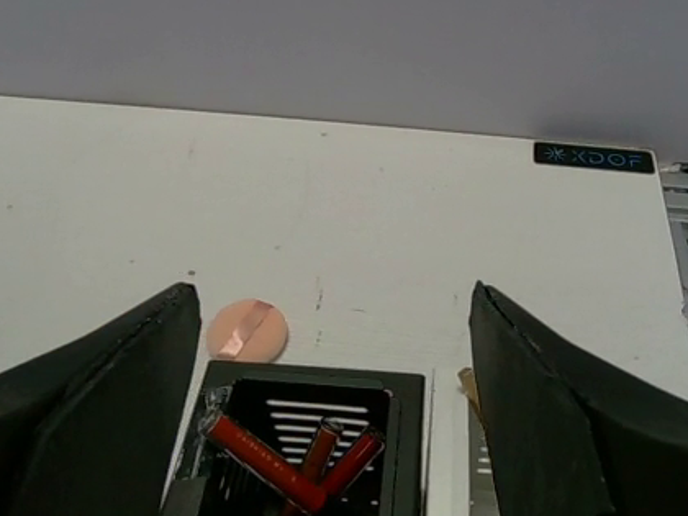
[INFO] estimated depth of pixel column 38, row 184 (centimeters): 62.1
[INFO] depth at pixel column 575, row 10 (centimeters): 52.1
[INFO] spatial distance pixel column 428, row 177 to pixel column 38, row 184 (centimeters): 37.4
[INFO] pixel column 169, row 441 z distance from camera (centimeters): 13.1
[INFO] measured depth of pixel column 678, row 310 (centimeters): 47.7
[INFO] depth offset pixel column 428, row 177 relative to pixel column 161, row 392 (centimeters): 47.1
